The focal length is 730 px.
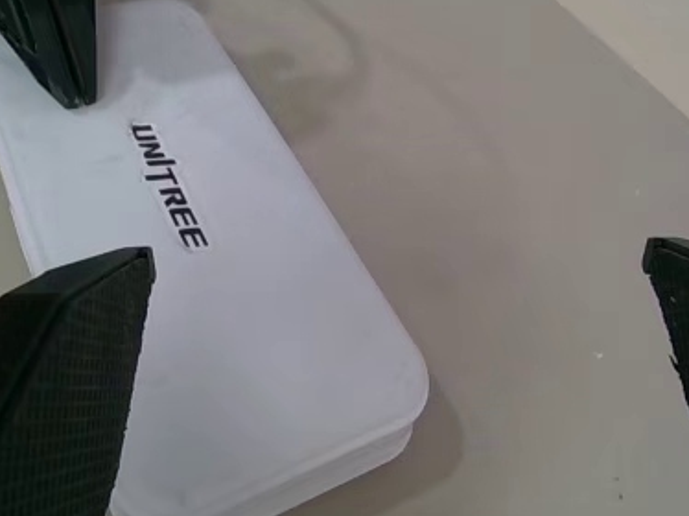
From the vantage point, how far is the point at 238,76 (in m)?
0.267

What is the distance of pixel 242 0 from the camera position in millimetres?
330

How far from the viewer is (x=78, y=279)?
3.23 inches

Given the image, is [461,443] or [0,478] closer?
[0,478]

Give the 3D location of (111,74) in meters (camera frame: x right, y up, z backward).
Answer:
(-0.083, 0.065, -0.256)

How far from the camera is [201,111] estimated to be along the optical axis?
0.251 meters

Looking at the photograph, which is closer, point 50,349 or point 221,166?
point 50,349

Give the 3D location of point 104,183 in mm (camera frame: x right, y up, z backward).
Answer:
(-75, 23, -225)

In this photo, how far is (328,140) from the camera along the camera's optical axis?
0.277 m

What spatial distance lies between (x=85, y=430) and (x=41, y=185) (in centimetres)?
16.3

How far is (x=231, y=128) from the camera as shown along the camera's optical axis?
0.817ft

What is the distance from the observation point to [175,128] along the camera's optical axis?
0.802ft

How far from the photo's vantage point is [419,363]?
0.205 m

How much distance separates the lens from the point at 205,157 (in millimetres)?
238

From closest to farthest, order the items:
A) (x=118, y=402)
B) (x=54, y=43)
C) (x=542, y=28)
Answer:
(x=118, y=402) → (x=54, y=43) → (x=542, y=28)

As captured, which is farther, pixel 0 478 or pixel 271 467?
pixel 271 467

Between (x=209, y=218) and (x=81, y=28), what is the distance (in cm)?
8.3

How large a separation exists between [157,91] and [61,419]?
20.2cm

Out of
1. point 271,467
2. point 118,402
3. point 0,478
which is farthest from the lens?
point 271,467

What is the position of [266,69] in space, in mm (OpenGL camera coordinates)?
(-33, 79, -300)

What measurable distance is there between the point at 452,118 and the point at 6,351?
249 mm

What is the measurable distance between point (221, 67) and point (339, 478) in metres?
0.156

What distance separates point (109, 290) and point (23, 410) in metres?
0.024
